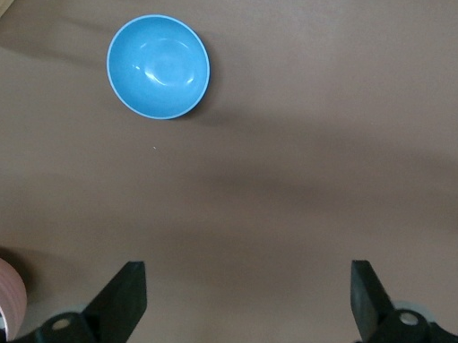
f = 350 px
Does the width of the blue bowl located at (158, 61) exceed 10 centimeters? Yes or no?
Yes.
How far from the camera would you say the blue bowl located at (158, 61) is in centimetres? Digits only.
48.8
